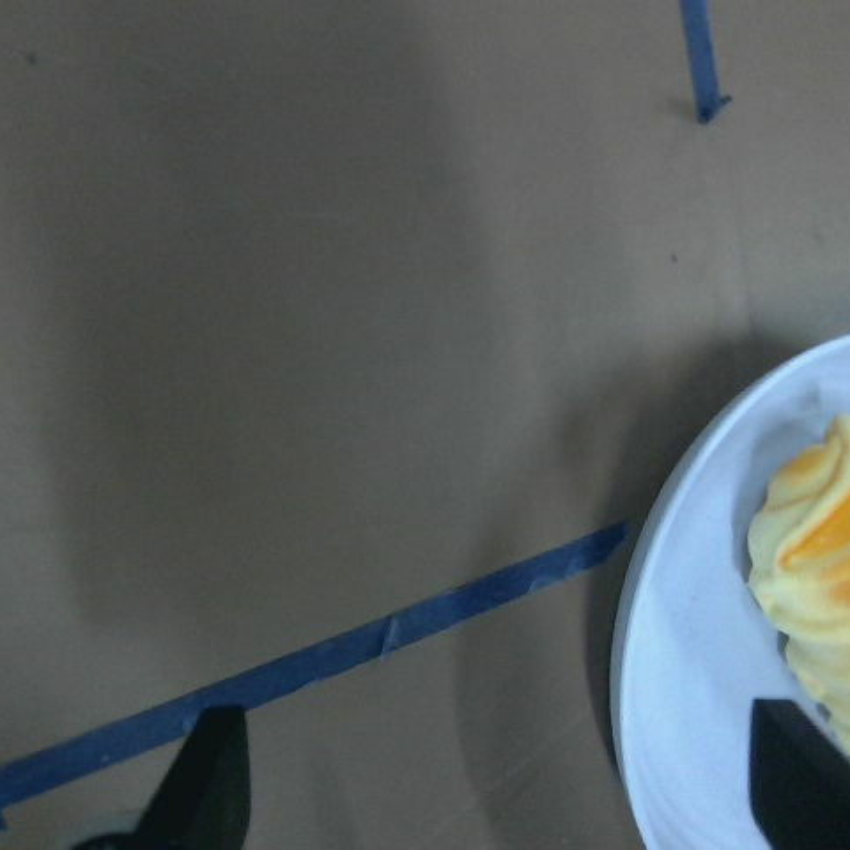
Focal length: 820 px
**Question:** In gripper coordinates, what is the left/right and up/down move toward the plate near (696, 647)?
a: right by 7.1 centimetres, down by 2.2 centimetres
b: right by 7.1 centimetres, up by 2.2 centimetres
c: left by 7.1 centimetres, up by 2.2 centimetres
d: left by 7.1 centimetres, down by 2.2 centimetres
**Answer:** a

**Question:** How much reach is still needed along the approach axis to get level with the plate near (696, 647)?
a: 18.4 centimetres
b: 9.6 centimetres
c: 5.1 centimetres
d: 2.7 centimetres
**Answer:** b

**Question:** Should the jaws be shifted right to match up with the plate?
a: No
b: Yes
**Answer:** b

